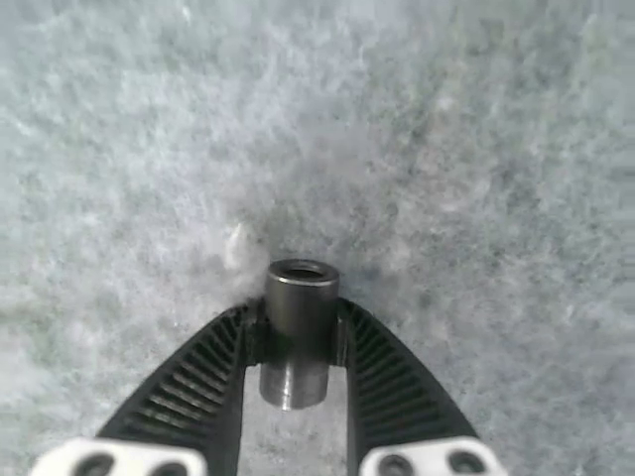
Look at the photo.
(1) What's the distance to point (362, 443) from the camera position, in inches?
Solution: Approximately 3.1 inches.
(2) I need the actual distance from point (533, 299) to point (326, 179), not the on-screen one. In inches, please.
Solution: Close to 2.5 inches.
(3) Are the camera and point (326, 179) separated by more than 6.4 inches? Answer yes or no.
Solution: No.
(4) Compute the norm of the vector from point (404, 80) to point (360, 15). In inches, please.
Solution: Roughly 0.7 inches in a straight line.
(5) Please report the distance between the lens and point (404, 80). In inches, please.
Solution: It's 4.2 inches away.
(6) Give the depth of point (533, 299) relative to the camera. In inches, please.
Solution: Its depth is about 4.8 inches.
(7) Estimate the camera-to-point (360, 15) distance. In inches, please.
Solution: Approximately 4.1 inches.
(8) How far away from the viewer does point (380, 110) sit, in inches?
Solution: About 4.3 inches.
